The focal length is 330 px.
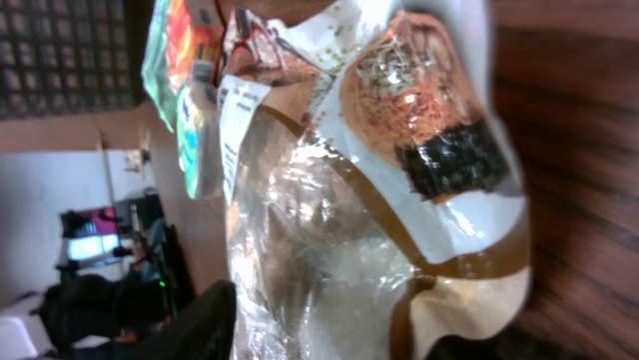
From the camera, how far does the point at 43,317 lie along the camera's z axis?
380mm

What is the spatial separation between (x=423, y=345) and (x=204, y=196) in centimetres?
20.5

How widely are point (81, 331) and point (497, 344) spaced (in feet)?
1.607

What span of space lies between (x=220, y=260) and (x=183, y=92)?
0.153m

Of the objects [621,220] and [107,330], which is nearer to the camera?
[621,220]

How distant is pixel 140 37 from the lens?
1.708 ft

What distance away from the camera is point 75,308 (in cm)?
39.1

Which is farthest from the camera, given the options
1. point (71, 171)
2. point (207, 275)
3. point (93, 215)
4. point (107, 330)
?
point (71, 171)

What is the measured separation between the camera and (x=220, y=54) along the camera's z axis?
0.219 metres

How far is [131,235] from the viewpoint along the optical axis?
7.751 feet

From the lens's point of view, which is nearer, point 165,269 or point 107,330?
point 107,330

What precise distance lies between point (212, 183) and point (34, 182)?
12.475 ft

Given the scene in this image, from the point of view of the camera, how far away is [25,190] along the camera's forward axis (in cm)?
300.0

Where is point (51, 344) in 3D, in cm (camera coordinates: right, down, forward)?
(-32.1, 20.0, 38.8)

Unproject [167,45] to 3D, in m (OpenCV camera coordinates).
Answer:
(-0.109, -0.097, 0.235)

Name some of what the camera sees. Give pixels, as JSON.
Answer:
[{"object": "white label", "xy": [240, 110]}, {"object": "pouch", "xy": [379, 200]}]

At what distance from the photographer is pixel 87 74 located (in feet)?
1.627

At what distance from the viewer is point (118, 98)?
1.745ft
